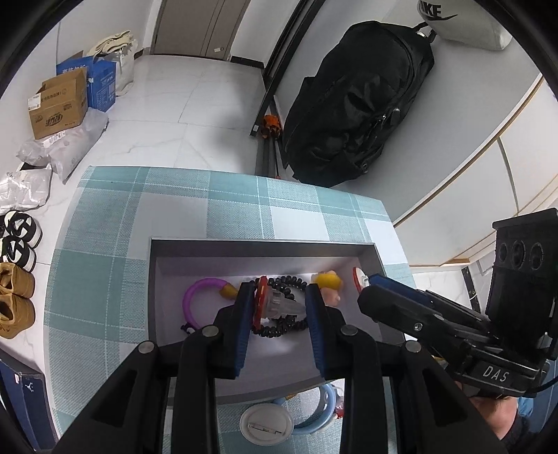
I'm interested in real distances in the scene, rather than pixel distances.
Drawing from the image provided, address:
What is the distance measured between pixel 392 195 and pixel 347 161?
0.401 feet

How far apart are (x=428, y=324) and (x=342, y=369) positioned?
0.187 feet

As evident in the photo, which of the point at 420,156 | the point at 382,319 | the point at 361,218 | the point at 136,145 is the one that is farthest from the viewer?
the point at 136,145

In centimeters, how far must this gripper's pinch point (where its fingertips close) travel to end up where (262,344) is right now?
6.0

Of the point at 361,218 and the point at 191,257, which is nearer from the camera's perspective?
the point at 191,257

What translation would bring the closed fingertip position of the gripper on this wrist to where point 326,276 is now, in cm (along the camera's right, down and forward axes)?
(4.5, 0.1, 6.5)

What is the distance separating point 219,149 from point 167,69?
1175 millimetres

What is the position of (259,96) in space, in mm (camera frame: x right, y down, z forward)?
(-138, -1016, 1301)

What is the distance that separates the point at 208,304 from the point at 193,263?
0.037 m

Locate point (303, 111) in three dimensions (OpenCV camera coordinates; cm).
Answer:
(5.9, -30.4, 44.9)

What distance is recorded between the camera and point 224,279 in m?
0.168

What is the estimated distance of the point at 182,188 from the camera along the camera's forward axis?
208 millimetres

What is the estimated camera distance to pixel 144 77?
99.5cm

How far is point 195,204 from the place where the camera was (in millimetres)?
205

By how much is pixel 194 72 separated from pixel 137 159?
3.733 ft

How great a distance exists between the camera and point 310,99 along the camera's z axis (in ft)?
1.376

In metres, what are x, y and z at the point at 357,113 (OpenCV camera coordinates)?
(0.145, -0.228, 0.328)

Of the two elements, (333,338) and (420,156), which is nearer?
(333,338)

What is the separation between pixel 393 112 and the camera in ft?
1.013

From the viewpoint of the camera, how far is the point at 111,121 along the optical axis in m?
0.709

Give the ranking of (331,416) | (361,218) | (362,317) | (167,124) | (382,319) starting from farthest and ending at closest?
(167,124) → (361,218) → (362,317) → (331,416) → (382,319)

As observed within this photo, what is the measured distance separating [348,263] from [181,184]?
0.191m

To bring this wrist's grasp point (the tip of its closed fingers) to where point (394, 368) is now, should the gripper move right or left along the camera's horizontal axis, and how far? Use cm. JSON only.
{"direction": "right", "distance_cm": 4.2}

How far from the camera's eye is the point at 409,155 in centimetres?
35.9

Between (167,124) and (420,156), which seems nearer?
(420,156)

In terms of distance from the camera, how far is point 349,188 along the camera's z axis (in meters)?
0.540

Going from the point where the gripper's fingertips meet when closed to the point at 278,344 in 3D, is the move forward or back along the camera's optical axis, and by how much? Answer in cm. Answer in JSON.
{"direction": "forward", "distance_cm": 3.2}
